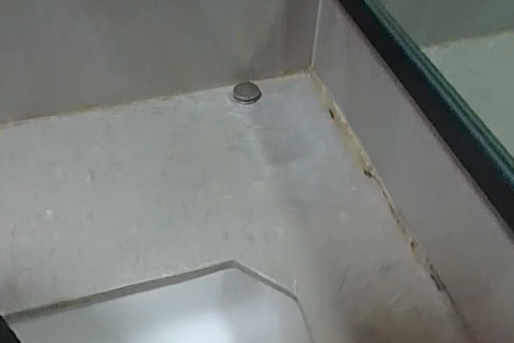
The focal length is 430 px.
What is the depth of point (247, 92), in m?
0.573
